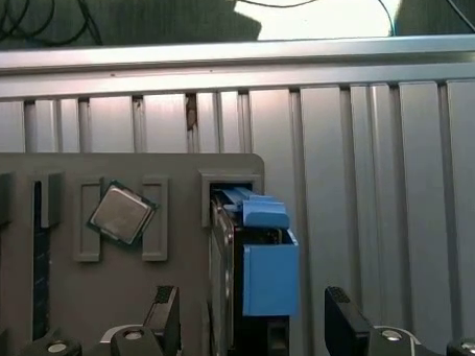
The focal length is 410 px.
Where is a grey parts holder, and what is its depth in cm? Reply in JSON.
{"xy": [27, 173], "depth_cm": 29.4}
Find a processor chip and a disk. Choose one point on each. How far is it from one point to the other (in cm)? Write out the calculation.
Processor chip: pixel (114, 213), depth: about 28.7 cm
Disk: pixel (241, 304), depth: about 15.5 cm
Offset in the image plane: about 8.4 cm
Depth offset = 28.7 - 15.5 = 13.2 cm
Total distance = sqrt(offset in the image plane^2 + depth offset^2) = sqrt(8.4^2 + 13.2^2) = 15.6 cm
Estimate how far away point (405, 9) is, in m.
1.201
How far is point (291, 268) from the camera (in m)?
0.154
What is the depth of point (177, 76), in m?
0.314
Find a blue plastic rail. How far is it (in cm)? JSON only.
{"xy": [269, 275], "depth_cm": 15.3}
